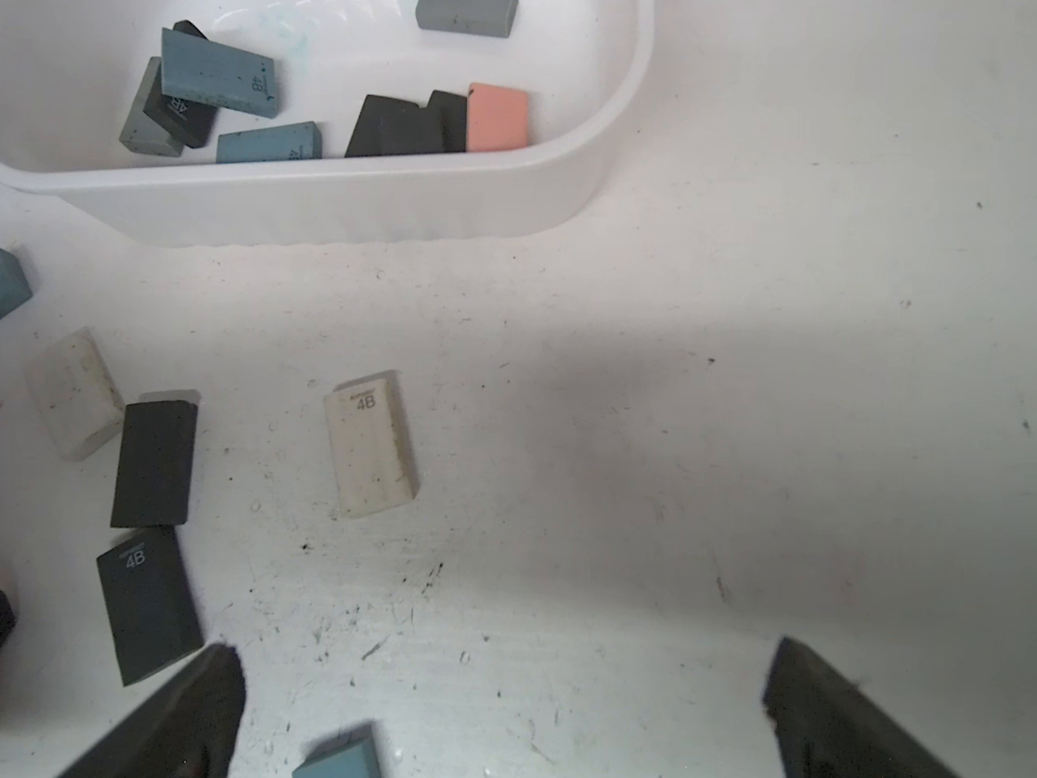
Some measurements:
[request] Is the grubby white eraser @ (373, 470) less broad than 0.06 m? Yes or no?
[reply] Yes.
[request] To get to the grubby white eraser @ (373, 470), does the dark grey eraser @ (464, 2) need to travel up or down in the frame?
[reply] Down.
